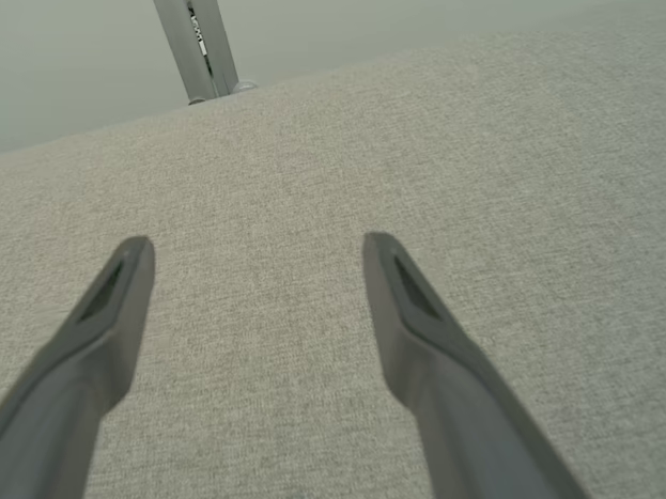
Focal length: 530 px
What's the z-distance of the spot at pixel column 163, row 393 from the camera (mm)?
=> 198
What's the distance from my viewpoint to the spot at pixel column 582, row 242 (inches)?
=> 9.1
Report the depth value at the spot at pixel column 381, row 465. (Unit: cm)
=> 17.5
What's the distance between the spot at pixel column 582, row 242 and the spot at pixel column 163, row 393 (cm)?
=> 17.6
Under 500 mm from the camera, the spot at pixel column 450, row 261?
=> yes
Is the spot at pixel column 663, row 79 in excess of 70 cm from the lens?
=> no
